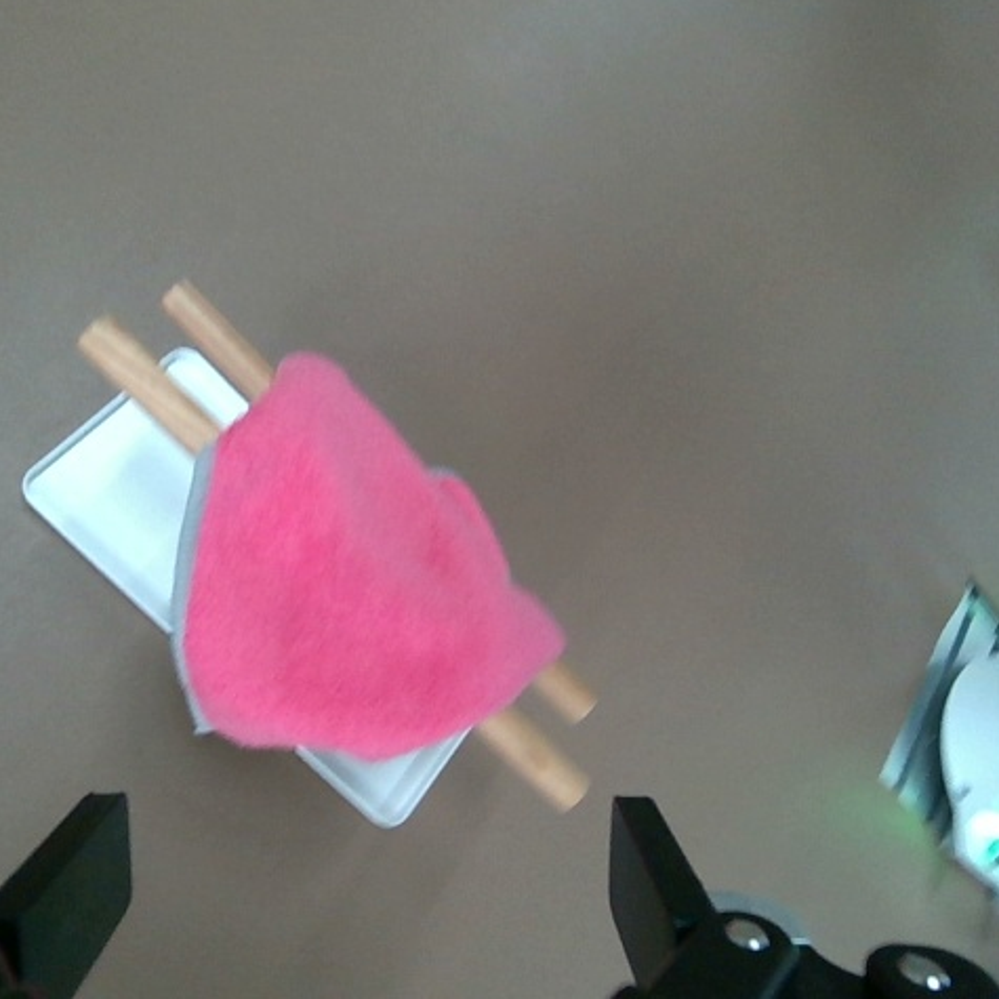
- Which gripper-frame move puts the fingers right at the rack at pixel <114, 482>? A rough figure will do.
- left 5 inches, up 2 inches, forward 8 inches
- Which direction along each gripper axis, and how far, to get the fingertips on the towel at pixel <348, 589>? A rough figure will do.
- left 1 inch, up 1 inch, forward 4 inches
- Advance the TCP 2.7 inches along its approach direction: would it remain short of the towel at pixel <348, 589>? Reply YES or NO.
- YES
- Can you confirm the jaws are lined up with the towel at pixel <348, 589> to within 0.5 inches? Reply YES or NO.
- NO
